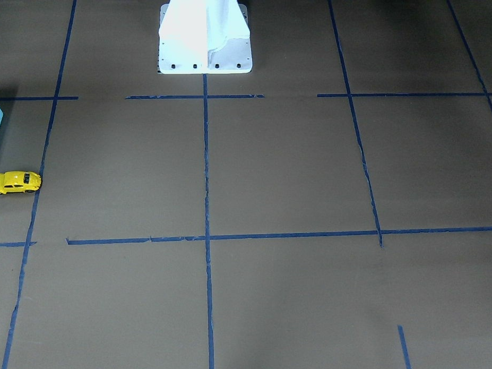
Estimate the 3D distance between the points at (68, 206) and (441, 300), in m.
0.862
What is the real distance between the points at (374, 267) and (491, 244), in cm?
29.0
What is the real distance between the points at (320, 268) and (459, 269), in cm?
31.8
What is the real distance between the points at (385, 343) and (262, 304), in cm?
26.3
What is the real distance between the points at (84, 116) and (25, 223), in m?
0.310
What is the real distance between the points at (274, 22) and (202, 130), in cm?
44.8
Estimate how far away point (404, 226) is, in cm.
87.0
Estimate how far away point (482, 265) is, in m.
0.840
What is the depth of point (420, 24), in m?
1.147
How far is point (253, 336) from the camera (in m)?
0.750
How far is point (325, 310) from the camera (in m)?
0.780
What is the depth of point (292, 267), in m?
0.815
